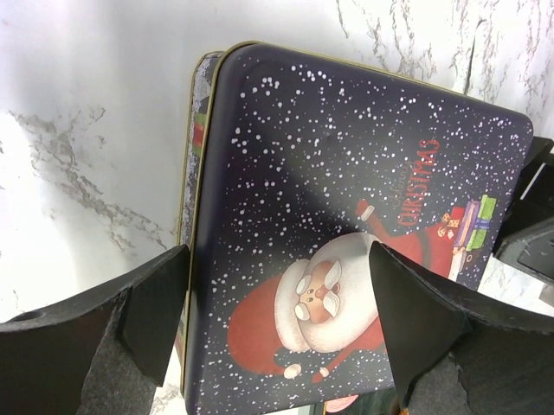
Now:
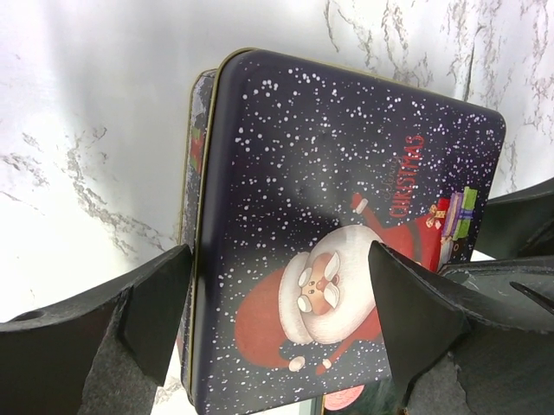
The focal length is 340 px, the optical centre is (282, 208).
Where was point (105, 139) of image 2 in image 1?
[102, 121]
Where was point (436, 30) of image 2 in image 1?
[441, 21]
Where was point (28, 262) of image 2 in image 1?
[11, 259]
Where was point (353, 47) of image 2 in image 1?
[362, 33]
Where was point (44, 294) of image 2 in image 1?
[29, 295]
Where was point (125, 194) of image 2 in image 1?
[123, 183]
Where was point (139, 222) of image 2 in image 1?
[138, 215]
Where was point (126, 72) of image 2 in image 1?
[128, 47]
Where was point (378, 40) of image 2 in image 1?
[386, 27]
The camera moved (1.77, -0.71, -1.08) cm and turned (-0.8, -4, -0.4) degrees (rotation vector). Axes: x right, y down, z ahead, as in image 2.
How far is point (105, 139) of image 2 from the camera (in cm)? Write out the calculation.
In image 1: (102, 121)
Lens distortion: small
Corrected for the turn = (102, 121) rotated by (0.8, 4, 0.4) degrees = (131, 118)
Parallax in x = 131 − 105 = 26 px
Pixels from centre = 131 − 282 = -151 px
Depth = (focal length × move right − pixels from centre × move ahead) ÷ parallax = (340 × 1.77 − (-151) × (-1.08)) ÷ 26 = (601.8 − 163.08) ÷ 26 = 438.72 ÷ 26 = 16.9 cm
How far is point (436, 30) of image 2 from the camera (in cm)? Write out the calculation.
In image 1: (441, 21)
Lens distortion: small
Corrected for the turn = (441, 21) rotated by (0.8, 4, 0.4) degrees = (474, 9)
Parallax in x = 474 − 436 = 38 px
Pixels from centre = 474 − 282 = 192 px
Depth = (focal length × move right − pixels from centre × move ahead) ÷ parallax = (340 × 1.77 − 192 × (-1.08)) ÷ 38 = (601.8 − (-207.36)) ÷ 38 = 809.16 ÷ 38 = 21.3 cm
